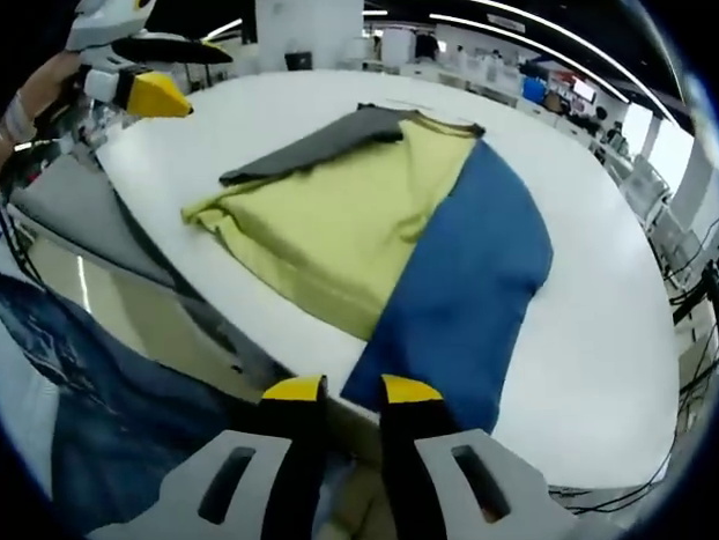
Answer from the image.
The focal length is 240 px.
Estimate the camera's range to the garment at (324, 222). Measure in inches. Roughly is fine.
7 inches
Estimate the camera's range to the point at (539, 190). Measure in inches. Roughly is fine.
11 inches
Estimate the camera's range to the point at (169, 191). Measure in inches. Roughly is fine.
10 inches
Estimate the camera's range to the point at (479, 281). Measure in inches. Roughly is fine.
6 inches
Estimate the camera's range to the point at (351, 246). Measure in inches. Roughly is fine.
7 inches
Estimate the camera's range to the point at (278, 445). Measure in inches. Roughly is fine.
2 inches
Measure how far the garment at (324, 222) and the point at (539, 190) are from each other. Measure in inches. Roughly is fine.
12 inches
